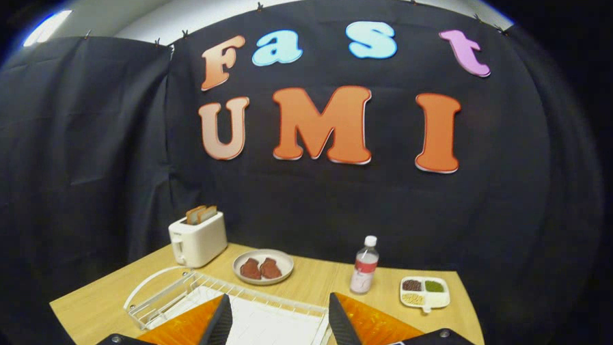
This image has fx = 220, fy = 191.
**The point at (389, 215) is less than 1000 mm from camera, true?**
yes

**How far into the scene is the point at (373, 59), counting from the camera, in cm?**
~62.7 cm

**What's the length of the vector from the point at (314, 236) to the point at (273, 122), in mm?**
~486 mm

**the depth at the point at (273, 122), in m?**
~0.771 m

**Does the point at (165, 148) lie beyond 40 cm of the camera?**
yes

